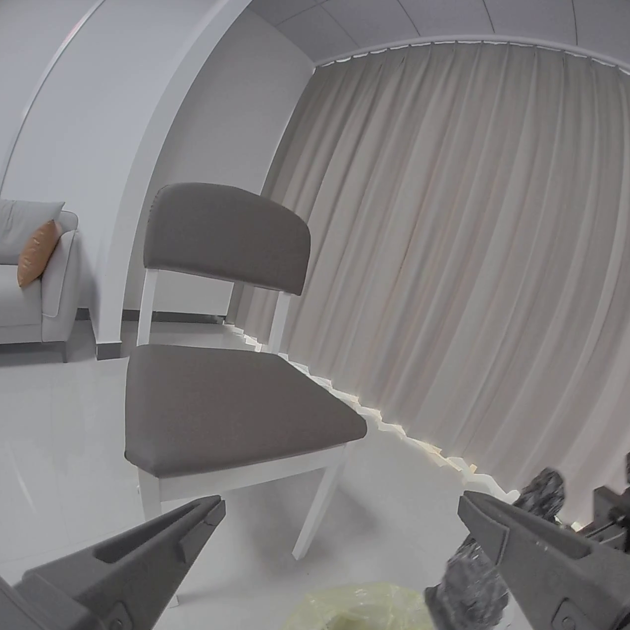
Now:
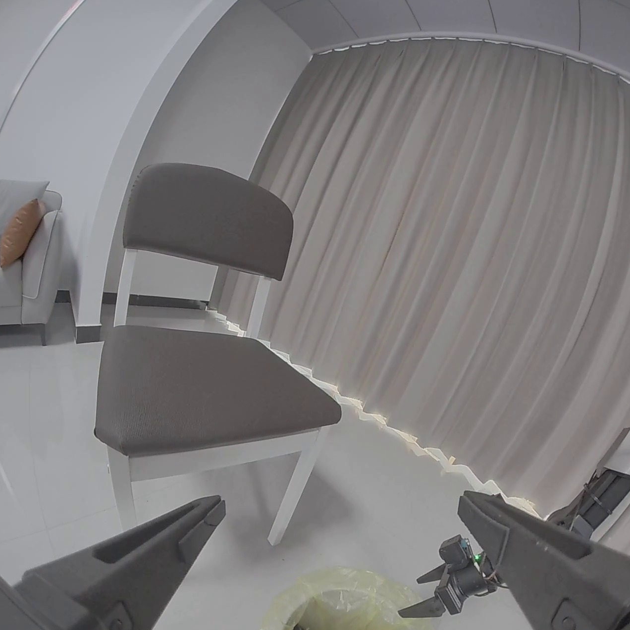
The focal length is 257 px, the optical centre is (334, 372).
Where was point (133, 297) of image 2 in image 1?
[153, 314]
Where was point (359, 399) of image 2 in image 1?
[379, 409]
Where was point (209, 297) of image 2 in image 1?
[226, 311]
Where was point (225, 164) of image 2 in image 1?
[237, 180]
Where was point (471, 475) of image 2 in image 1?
[494, 484]
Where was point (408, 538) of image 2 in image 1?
[432, 549]
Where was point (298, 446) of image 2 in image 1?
[324, 463]
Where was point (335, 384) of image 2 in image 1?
[355, 394]
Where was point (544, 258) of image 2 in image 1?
[559, 260]
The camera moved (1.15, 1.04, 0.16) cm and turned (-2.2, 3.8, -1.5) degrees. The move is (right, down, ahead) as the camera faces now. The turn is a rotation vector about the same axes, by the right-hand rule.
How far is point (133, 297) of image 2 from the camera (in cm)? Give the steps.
Match in image 1: (153, 314)
Lens distortion: too large to triangulate
Estimated depth ≈ 168.7 cm
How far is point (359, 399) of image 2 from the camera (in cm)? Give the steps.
Match in image 1: (379, 409)
Lens distortion: small
Without the rotation = (379, 409) rotated by (2.2, -3.8, 1.5) degrees = (361, 400)
Disparity in x = 361 - 359 = 2 px, too small to triangulate
Estimated depth ≈ 161.7 cm
